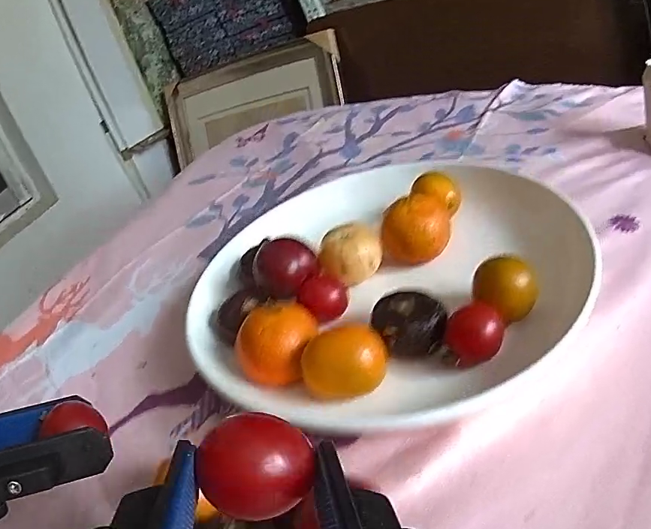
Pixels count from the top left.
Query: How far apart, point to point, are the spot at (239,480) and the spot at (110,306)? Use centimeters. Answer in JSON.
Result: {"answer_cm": 34}
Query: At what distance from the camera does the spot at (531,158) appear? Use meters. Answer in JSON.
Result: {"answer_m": 0.41}
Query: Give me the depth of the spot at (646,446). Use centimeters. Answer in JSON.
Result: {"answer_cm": 16}
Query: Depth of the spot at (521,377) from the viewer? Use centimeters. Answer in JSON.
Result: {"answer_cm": 17}
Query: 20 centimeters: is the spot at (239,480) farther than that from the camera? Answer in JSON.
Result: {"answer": false}
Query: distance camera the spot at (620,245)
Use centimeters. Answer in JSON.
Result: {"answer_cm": 27}
